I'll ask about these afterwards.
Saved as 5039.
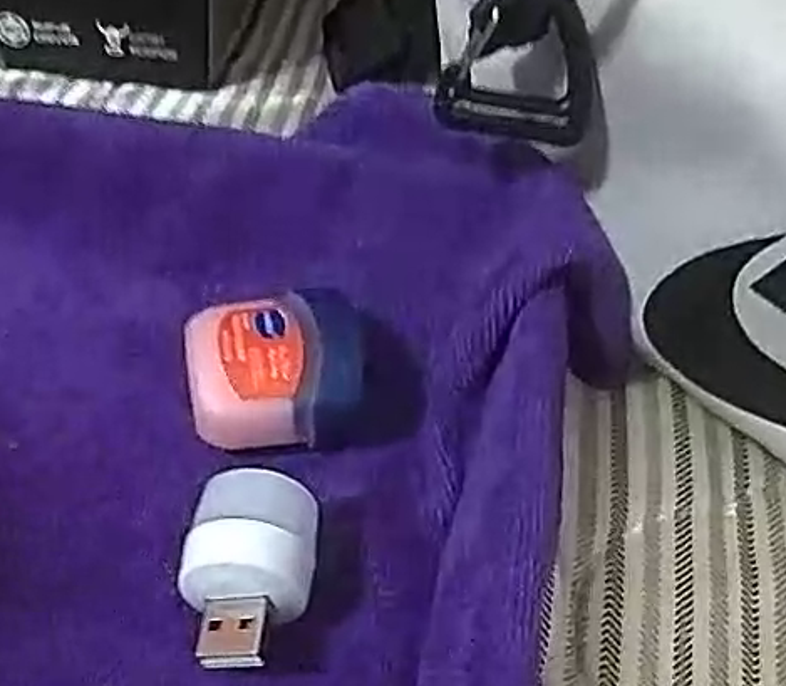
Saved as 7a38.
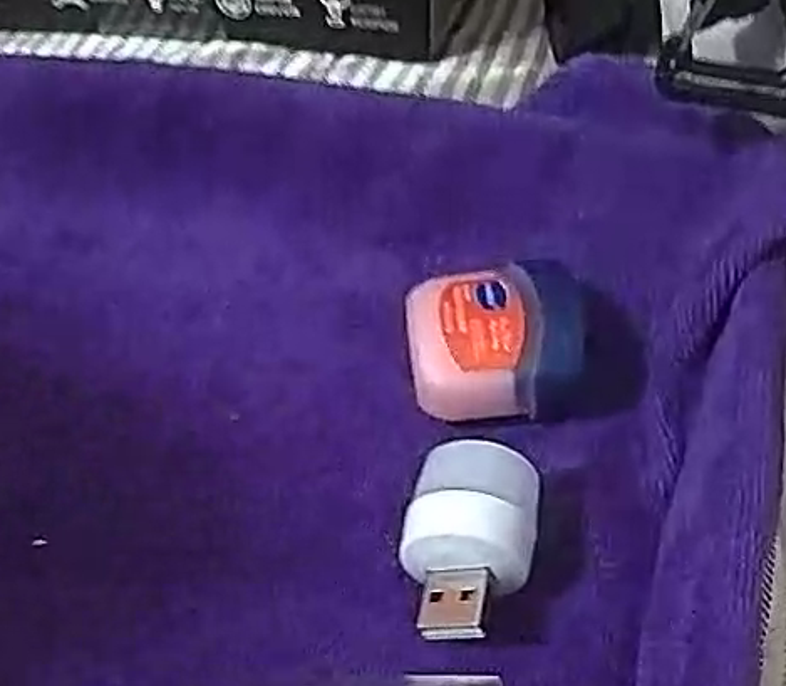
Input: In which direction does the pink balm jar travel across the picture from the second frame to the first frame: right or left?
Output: left
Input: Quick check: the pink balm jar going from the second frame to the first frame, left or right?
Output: left
